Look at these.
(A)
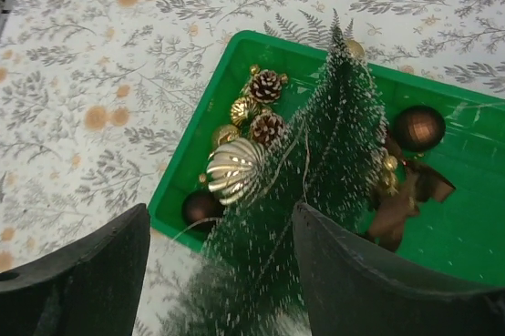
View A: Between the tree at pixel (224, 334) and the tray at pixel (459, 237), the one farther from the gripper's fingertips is the tray.
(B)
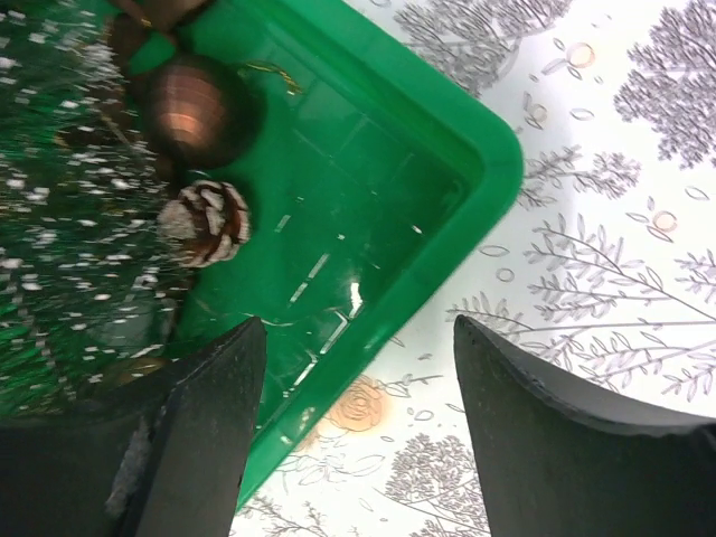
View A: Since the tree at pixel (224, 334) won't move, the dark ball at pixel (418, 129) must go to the left in the image to meet it.
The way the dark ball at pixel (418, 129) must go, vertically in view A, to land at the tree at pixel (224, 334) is down.
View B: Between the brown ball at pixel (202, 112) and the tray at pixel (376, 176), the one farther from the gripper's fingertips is the brown ball.
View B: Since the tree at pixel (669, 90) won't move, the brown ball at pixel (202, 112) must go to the right in the image to meet it.
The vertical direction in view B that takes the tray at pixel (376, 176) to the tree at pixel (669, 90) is up.
